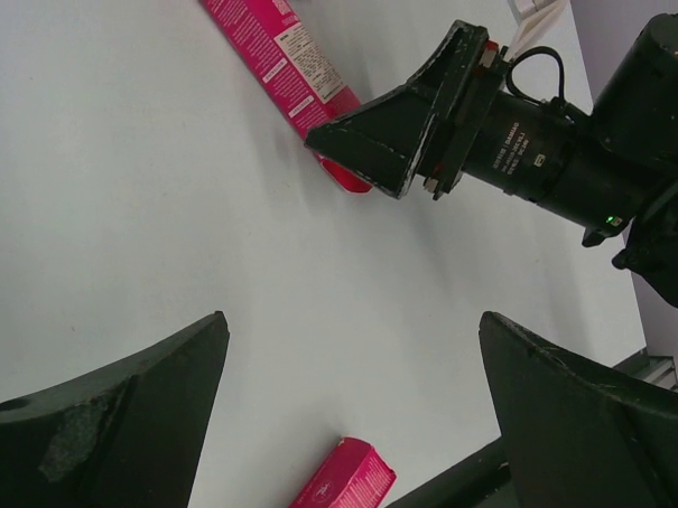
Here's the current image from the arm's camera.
If I wanted my jaws lined up with the smaller pink carton at (339, 500), how far would I slide sideways (centimetres)? left: 0.9 centimetres
What distance separates the smaller pink carton at (339, 500) from the camera (centimetres)? 27.3 centimetres
